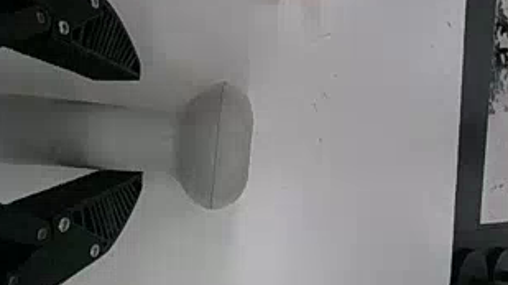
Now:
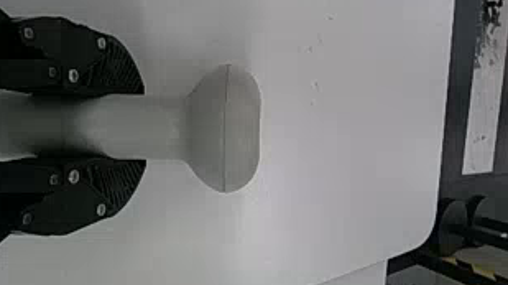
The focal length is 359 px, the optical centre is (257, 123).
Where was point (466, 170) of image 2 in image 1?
[484, 219]
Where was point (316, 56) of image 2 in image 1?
[321, 113]
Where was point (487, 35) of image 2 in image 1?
[500, 81]
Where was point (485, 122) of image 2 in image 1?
[503, 169]
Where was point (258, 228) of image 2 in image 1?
out of view
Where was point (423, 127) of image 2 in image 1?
[434, 183]
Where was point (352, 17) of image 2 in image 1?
[358, 73]
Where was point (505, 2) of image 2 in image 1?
out of view
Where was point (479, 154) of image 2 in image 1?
[497, 202]
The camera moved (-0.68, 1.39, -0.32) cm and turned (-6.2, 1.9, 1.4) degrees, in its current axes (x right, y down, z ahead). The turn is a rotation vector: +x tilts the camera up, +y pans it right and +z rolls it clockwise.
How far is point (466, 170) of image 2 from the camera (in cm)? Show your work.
Match in image 1: (484, 219)
Lens distortion: small
With the camera's turn undone = (484, 219) rotated by (6.2, -1.9, -1.4) degrees = (465, 172)
Shift in y = 172 − 170 = 2 px, too small to triangulate
Estimated depth ≈ 208.8 cm
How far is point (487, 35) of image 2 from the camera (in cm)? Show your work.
Match in image 1: (500, 81)
Lens distortion: small
With the camera's turn undone = (500, 81) rotated by (6.2, -1.9, -1.4) degrees = (486, 36)
Shift in x = 486 − 487 = -1 px, too small to triangulate
Estimated depth ≈ 208.1 cm
